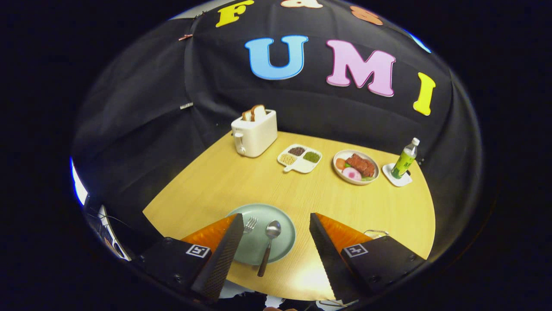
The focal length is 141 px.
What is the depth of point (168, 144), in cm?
75.5
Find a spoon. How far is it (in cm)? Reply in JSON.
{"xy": [270, 242], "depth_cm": 29.9}
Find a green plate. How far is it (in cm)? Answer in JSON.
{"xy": [284, 222], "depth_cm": 34.6}
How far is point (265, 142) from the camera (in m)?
0.618
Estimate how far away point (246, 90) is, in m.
0.723
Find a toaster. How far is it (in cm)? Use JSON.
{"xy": [255, 132], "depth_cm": 53.1}
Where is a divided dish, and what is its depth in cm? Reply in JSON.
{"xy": [300, 158], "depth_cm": 58.2}
